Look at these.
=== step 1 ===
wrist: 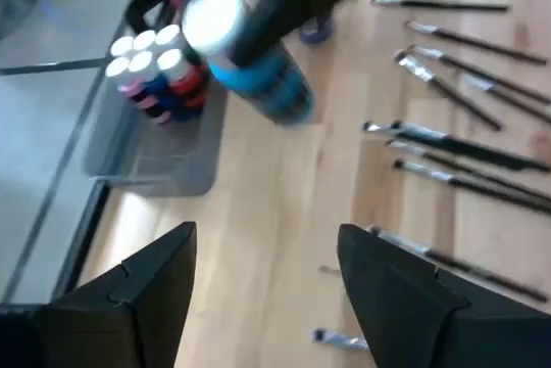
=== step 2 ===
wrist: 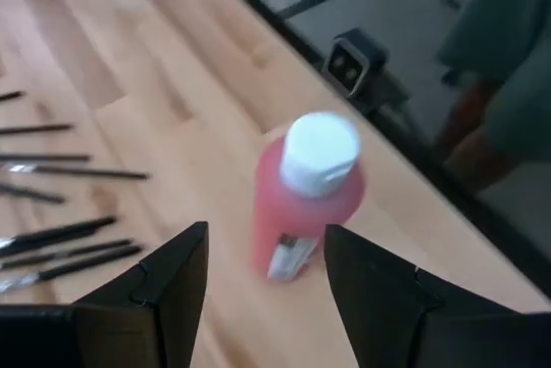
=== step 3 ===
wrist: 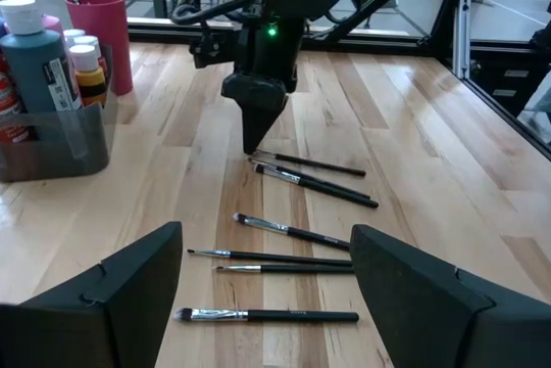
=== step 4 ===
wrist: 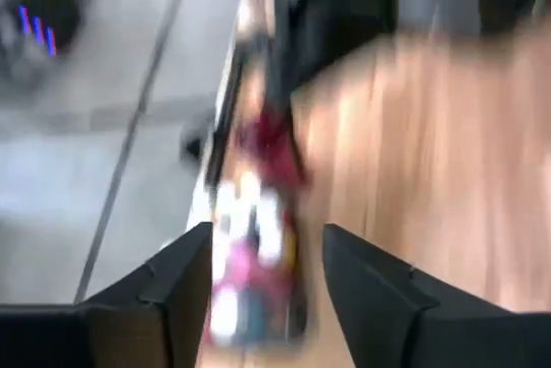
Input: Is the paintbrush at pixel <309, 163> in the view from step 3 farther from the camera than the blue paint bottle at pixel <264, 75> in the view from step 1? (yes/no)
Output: Yes
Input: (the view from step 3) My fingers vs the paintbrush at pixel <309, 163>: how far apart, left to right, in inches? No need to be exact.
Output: 3 in right
